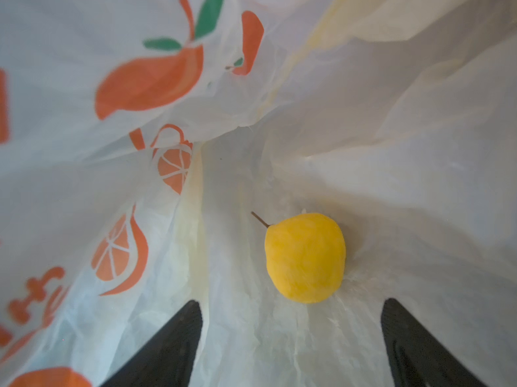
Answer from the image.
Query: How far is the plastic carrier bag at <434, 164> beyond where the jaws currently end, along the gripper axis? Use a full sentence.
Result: Projected onto the approach axis, the distance from the fingertips to the plastic carrier bag at <434, 164> comes to 2.9 inches.
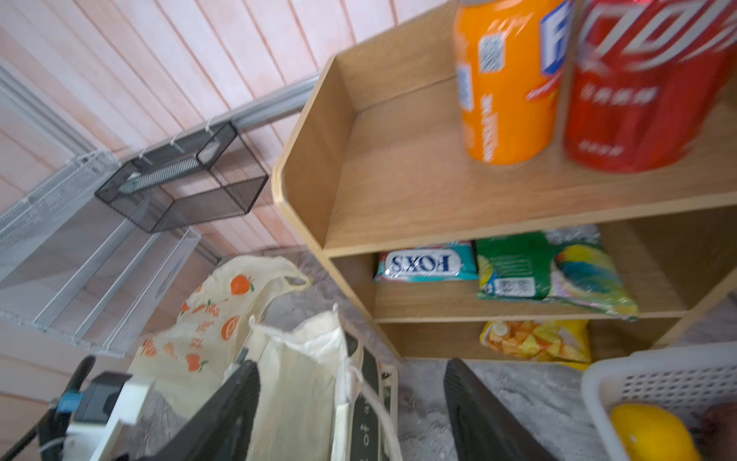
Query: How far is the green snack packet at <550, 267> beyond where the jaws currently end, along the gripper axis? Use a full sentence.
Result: Projected onto the approach axis, the distance from the fingertips to the green snack packet at <550, 267> comes to 6.3 inches.
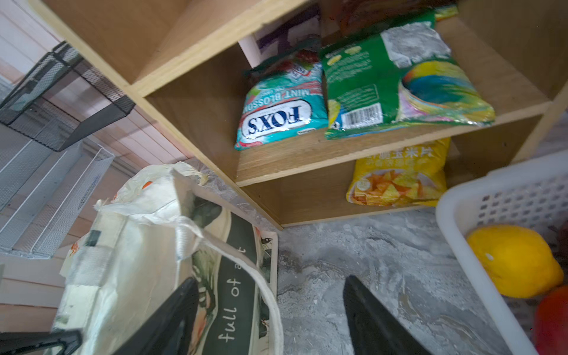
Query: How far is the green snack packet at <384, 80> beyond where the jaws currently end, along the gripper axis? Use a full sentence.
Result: Projected onto the approach axis, the distance from the fingertips to the green snack packet at <384, 80> comes to 6.2 inches.
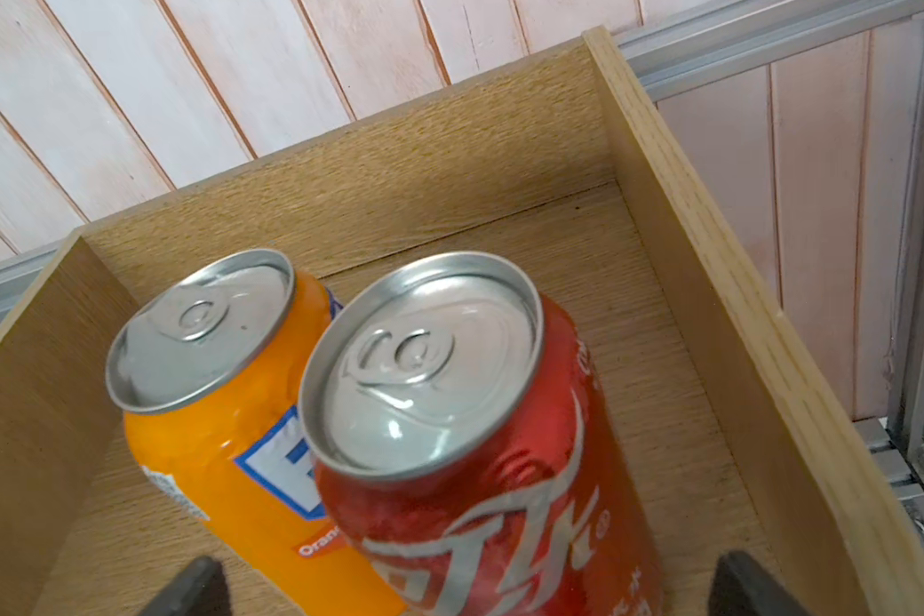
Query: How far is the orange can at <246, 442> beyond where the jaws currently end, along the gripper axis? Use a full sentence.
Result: Projected onto the approach axis, the distance from the fingertips to the orange can at <246, 442> comes to 1.9 inches.
